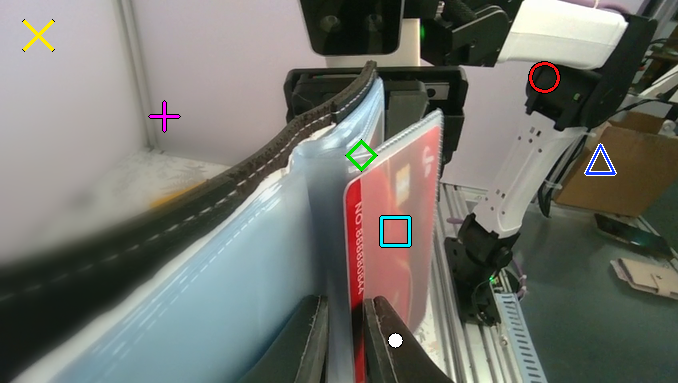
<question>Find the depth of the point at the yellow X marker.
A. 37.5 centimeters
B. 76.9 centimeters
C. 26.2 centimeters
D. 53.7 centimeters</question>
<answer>D</answer>
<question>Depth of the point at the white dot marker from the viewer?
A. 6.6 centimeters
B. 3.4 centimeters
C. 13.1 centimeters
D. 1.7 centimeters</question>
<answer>A</answer>
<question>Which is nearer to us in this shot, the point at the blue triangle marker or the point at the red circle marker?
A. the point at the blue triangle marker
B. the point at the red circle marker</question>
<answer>B</answer>
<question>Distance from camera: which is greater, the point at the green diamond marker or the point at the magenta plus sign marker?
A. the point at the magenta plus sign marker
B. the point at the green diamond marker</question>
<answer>A</answer>
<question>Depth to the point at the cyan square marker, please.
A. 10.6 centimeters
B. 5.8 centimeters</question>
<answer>A</answer>
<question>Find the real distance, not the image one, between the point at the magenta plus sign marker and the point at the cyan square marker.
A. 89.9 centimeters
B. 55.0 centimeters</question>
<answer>A</answer>
